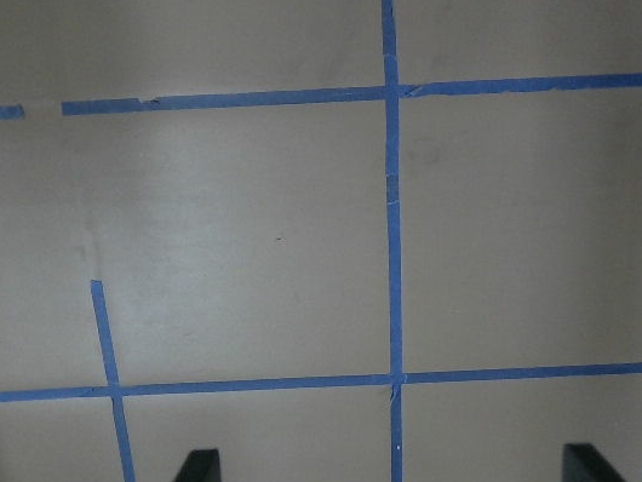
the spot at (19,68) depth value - 432 millimeters.
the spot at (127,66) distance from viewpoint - 428 millimeters.
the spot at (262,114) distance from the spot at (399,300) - 186 millimeters.
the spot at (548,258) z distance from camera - 452 millimeters.
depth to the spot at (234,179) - 446 millimeters.
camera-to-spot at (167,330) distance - 481 millimeters.
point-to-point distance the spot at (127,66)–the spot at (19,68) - 81 millimeters.
